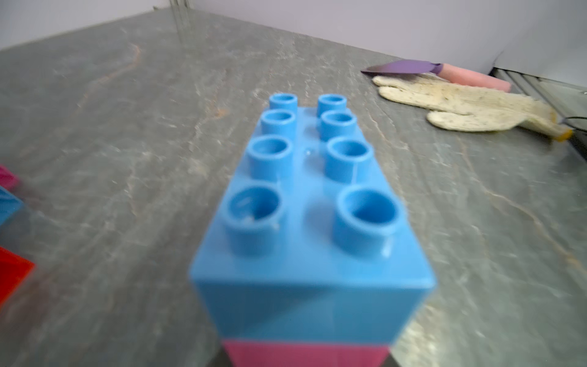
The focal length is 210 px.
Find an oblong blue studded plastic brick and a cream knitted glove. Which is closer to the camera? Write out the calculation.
Oblong blue studded plastic brick: at (282, 101), depth ≈ 8.9 cm
Cream knitted glove: at (467, 109), depth ≈ 26.5 cm
Compare the depths: 8.9 < 26.5
Answer: oblong blue studded plastic brick
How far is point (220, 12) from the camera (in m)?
0.47
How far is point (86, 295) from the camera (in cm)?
10.8
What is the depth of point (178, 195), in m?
0.15
